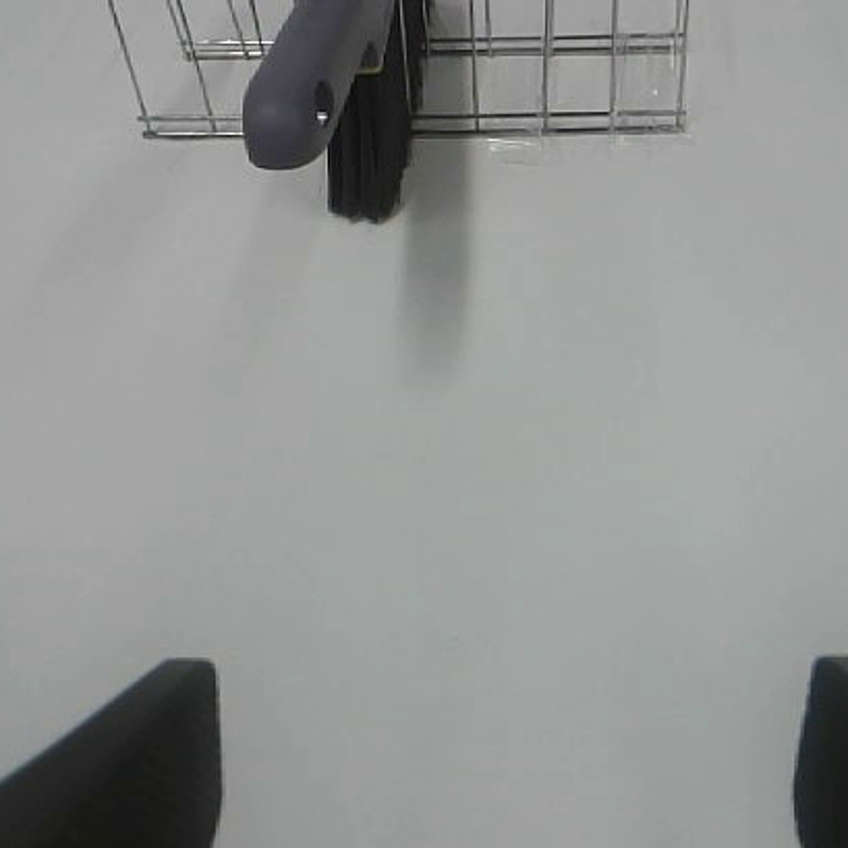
What's the approach distance from the fingertips to the brush at pixel (332, 71) (centimeters)?

30.0

Where does the brush at pixel (332, 71) sit, left or right, with respect to the gripper?

left

